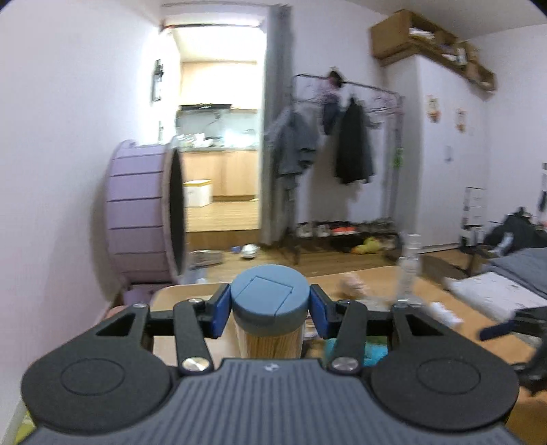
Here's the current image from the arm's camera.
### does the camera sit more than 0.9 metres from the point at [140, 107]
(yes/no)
Yes

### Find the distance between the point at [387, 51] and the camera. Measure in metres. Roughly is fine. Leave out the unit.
1.80

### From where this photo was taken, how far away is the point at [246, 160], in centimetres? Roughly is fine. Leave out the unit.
354

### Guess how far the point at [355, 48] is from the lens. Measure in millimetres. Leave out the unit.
1969

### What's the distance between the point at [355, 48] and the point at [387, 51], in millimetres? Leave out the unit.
332

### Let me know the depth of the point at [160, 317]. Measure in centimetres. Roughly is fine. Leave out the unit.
9

